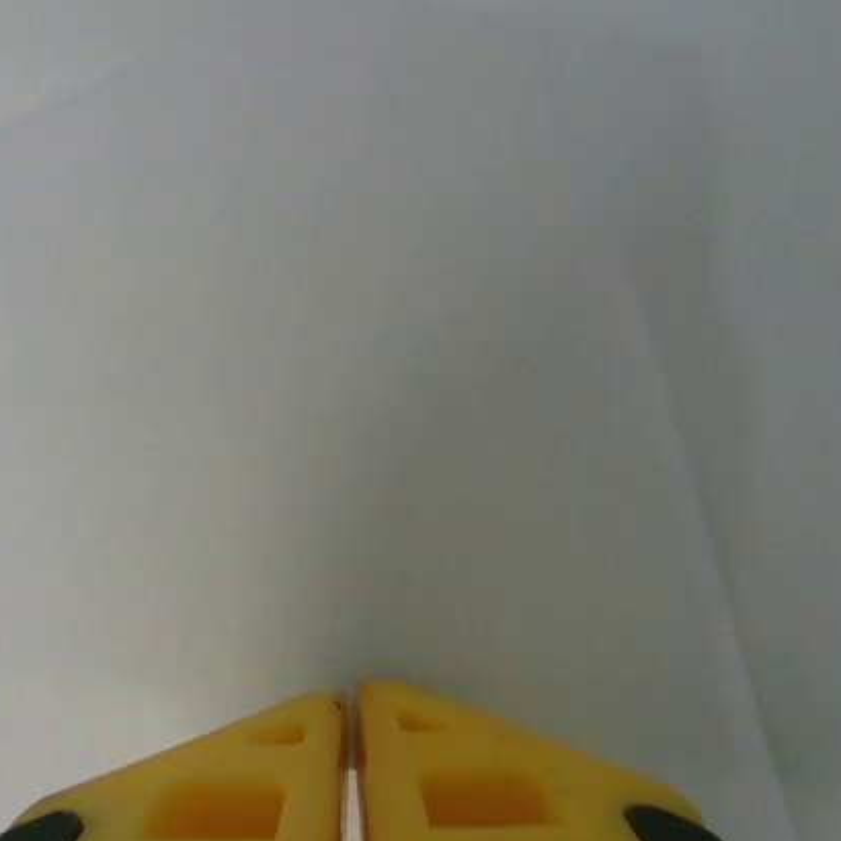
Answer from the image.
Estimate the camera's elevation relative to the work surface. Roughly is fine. ~9 cm.
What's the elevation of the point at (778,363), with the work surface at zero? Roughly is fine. ~0 cm.
